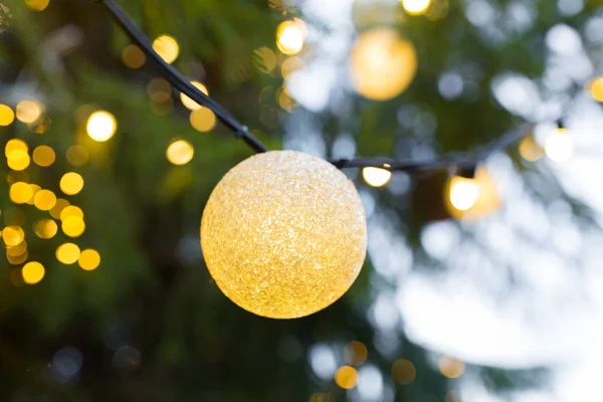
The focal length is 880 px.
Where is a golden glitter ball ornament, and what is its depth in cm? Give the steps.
Pixel: (283, 233)
Opposite edges: (273, 318), (293, 151)
Apparent size = sqrt((293 - 273)**2 + (318 - 151)**2) = 168 px
True size ~ 6.5 cm
Distance from the camera = focal length * true size / apparent size = 880 * 6.5 / 168 = 34.0 cm
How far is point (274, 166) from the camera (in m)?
0.342
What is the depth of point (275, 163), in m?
0.342
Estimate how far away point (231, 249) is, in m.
0.339
